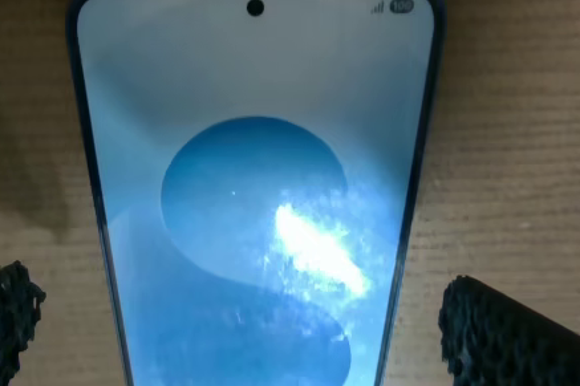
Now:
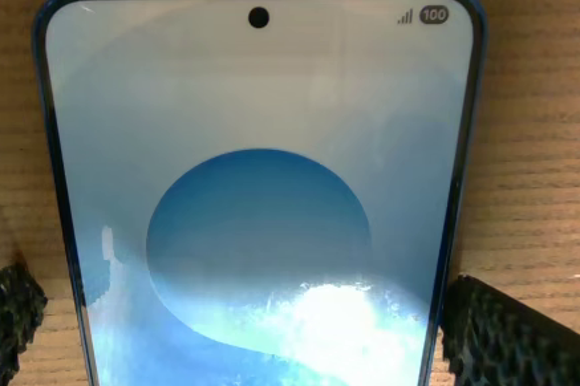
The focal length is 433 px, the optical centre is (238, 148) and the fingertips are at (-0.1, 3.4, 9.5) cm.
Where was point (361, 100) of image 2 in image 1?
[341, 77]
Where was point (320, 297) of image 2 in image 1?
[306, 242]
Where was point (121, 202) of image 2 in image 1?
[139, 163]
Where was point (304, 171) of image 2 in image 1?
[294, 136]
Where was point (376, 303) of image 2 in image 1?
[352, 246]
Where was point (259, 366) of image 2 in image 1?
[255, 298]
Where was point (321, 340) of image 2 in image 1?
[308, 276]
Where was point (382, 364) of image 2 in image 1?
[359, 296]
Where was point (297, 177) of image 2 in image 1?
[288, 141]
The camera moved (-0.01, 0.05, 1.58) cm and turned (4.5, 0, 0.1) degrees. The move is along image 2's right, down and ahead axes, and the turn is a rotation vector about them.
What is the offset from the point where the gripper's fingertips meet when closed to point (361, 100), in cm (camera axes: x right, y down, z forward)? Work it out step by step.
Match in image 1: (341, 77)
Lens distortion: small
With the camera's turn undone = (341, 77) rotated by (-4.5, 0, -0.1) degrees = (340, 111)
Disparity in x = 340 − 361 = -21 px
Pixels from centre = 340 − 238 = 102 px
Depth = (focal length × move right − pixels from centre × move ahead) ÷ disparity = (433 × (-0.01) − 102 × 1.58) ÷ (-21) = (-4.33 − 161.16) ÷ (-21) = -165.49 ÷ (-21) = 7.9 cm
Right of the camera = (x − centre x) × depth ÷ focal length = (361 − 238) × 7.9 ÷ 433 = 2.2 cm
Down from the camera = (y − centre y) × depth ÷ focal length = (100 − 148) × 7.9 ÷ 433 = -0.9 cm
Offset = (right, down, depth) − fingertips = (2.2, -0.9, 7.9) − (-0.1, 3.4, 9.5) = (2.3, -4.3, -1.6) cm
Would the fingertips close on that exact spot? no
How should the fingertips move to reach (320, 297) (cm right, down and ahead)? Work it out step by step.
Match in image 1: (306, 242)
Lens distortion: small
With the camera's turn undone = (306, 242) rotated by (-4.5, 0, -0.1) degrees = (308, 278)
Disparity in y = 278 − 297 = -19 px
Pixels from centre = 278 − 148 = 130 px
Depth = (focal length × move down − pixels from centre × move ahead) ÷ disparity = (433 × 0.05 − 130 × 1.58) ÷ (-19) = (21.65 − 205.4) ÷ (-19) = -183.75 ÷ (-19) = 9.7 cm
Right of the camera = (x − centre x) × depth ÷ focal length = (320 − 238) × 9.7 ÷ 433 = 1.8 cm
Down from the camera = (y − centre y) × depth ÷ focal length = (297 − 148) × 9.7 ÷ 433 = 3.3 cm
Offset = (right, down, depth) − fingertips = (1.8, 3.3, 9.7) − (-0.1, 3.4, 9.5) = (1.9, -0.1, 0.2) cm
Would the fingertips close on that exact spot? yes
